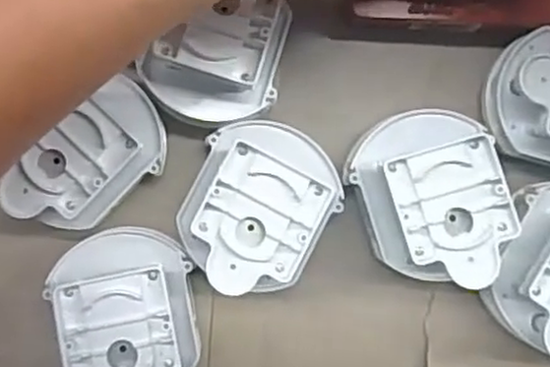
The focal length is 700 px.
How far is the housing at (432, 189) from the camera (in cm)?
30.1
